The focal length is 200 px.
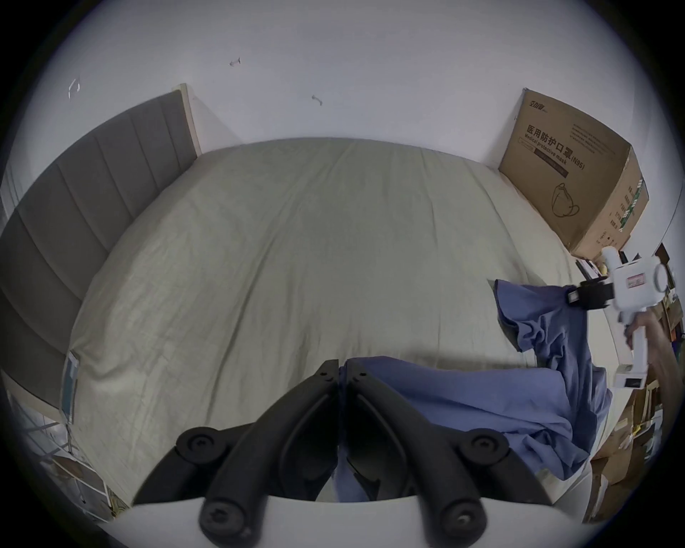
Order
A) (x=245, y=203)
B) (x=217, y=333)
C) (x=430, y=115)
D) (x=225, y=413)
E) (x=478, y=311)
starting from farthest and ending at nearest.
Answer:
(x=430, y=115), (x=245, y=203), (x=478, y=311), (x=217, y=333), (x=225, y=413)

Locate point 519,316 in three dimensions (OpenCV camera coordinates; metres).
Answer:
(0.289, 0.068, 0.246)

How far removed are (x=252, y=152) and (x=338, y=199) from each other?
1.640 ft

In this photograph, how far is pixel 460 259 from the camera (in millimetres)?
323

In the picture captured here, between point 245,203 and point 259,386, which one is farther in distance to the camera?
point 245,203

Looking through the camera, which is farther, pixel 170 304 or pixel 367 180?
pixel 367 180

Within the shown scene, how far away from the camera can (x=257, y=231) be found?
0.344 meters

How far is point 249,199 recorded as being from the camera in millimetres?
408

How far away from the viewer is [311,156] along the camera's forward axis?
565 mm

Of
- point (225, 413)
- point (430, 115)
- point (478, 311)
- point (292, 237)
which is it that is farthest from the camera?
point (430, 115)

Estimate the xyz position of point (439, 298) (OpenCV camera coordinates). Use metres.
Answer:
(0.141, 0.034, 0.274)

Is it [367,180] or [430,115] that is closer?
[367,180]

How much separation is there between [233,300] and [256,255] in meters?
0.085

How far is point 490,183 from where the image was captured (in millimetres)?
590

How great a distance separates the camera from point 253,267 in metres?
0.294

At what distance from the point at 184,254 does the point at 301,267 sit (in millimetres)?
241

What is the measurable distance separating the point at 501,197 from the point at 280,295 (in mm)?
740

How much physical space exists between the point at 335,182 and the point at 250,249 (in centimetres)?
26.7

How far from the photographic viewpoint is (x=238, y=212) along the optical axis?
38.0 centimetres

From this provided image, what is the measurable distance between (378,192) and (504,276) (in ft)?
1.060

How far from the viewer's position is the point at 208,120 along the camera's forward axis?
1.956 ft

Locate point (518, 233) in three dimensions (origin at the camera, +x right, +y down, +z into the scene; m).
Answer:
(0.471, -0.112, 0.401)

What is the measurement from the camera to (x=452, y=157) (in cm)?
70.9
